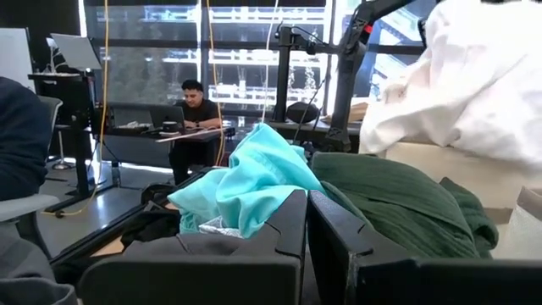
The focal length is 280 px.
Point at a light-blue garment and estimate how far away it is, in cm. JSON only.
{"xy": [240, 193], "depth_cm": 22.2}
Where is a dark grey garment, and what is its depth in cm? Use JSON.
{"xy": [29, 286], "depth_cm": 14.1}
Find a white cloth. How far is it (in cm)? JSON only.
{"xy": [461, 100], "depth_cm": 38.7}
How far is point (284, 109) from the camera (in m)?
1.231
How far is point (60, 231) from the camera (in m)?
2.098
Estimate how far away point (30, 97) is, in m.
0.909
